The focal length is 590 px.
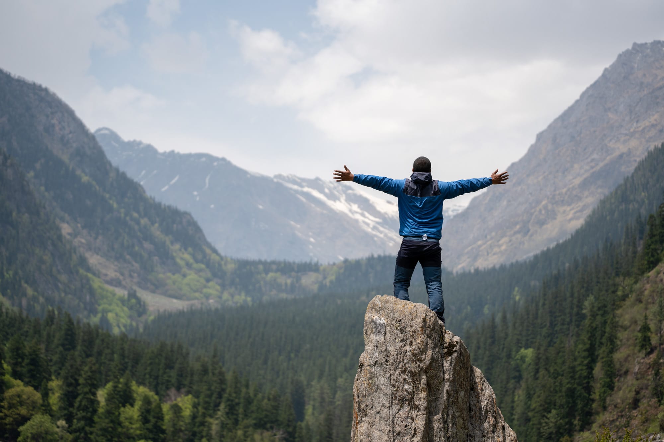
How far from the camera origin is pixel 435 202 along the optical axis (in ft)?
61.6

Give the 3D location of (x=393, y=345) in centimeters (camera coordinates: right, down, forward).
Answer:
(191, 385, 1833)

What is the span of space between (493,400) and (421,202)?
7157 millimetres

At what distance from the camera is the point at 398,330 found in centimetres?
1833

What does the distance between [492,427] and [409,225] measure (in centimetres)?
707

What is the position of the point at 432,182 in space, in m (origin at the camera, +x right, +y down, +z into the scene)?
(3.17, -1.23, 18.70)

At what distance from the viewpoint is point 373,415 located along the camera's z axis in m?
18.2

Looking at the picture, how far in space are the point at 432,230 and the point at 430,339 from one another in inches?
133

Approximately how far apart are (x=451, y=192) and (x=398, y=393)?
21.4ft

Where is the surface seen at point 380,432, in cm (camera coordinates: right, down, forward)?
(148, 645, 1803)

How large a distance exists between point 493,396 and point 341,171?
9.07 meters

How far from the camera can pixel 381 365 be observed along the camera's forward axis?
18.4m

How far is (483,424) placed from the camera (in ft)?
62.7

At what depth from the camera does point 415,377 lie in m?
18.0

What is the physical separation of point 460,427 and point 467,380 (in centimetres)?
153

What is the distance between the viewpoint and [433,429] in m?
17.9

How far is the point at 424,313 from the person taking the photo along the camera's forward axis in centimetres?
1816

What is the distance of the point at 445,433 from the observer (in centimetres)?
1811
